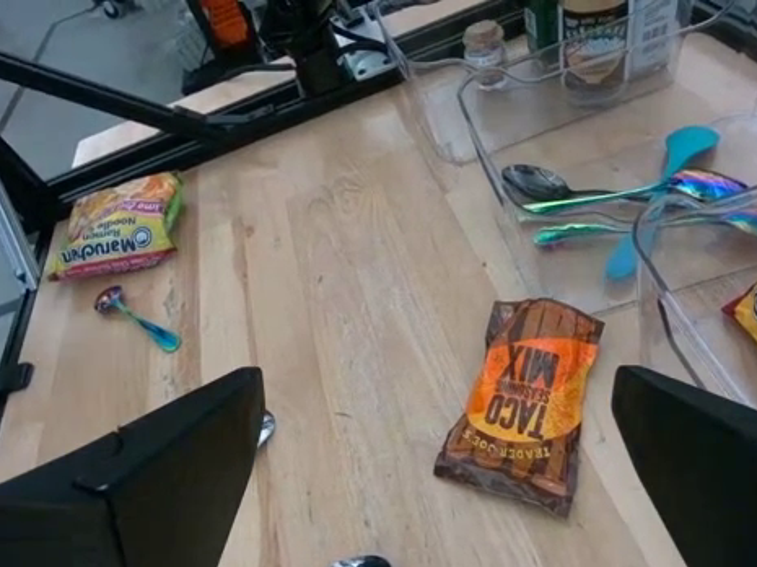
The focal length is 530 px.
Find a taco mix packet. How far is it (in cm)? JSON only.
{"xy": [525, 401], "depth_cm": 30.5}
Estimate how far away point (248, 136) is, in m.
0.603
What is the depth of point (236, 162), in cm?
59.4
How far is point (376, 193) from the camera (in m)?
0.492
